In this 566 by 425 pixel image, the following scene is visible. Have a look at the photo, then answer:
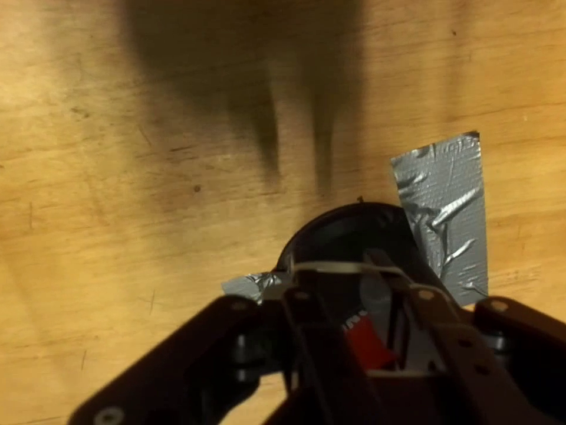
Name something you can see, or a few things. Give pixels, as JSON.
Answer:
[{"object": "rubber band", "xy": [332, 267]}]

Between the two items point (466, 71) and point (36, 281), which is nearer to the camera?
point (466, 71)

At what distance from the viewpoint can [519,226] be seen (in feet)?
0.908

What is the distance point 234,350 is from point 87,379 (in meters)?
0.235

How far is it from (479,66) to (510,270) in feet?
0.462

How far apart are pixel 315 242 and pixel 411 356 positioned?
0.438 feet

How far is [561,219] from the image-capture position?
0.914 ft

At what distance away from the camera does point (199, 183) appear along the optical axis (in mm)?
234

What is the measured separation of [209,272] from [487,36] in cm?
19.6

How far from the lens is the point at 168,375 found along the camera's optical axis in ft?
0.298

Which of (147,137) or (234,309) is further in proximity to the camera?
(147,137)

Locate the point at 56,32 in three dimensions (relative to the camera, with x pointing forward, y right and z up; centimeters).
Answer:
(19.0, -10.2, 8.1)

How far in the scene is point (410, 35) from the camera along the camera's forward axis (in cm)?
21.2

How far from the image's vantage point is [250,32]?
7.92 inches

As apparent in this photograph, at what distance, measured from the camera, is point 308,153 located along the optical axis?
0.768 ft

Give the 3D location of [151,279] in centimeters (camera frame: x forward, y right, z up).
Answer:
(26.0, -8.1, -4.1)

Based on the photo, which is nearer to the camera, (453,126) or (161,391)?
(161,391)

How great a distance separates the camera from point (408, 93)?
8.89 inches
